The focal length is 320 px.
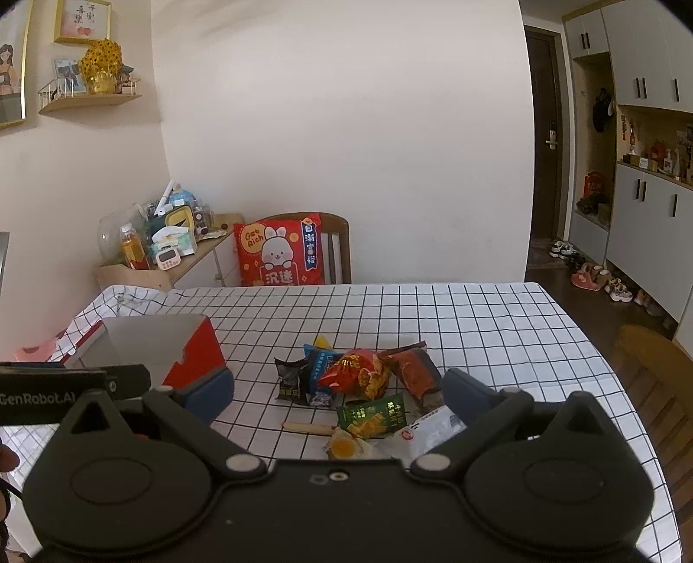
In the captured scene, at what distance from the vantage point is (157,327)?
1.723ft

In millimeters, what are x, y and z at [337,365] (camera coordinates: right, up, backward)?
(-4, -97, -437)

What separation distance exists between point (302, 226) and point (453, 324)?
82.3 centimetres

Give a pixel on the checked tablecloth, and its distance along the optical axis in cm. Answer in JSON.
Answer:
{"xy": [477, 329], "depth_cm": 56.3}

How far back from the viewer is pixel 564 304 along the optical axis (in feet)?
6.02

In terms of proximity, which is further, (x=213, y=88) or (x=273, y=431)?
(x=213, y=88)

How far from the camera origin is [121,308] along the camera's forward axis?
0.73 meters

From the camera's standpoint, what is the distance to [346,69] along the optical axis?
3.346 feet

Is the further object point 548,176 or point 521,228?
point 548,176

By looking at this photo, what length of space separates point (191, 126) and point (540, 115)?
2.81 metres

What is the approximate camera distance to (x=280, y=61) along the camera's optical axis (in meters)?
1.02

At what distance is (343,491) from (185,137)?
5.010 ft

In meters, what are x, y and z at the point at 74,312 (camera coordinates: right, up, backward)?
(-0.850, -0.055, -0.770)

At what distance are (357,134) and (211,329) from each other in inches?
38.48

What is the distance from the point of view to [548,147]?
7.556 feet

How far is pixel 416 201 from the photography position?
49.27 inches

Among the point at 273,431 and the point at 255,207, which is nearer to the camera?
the point at 273,431

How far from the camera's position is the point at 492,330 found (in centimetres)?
55.7
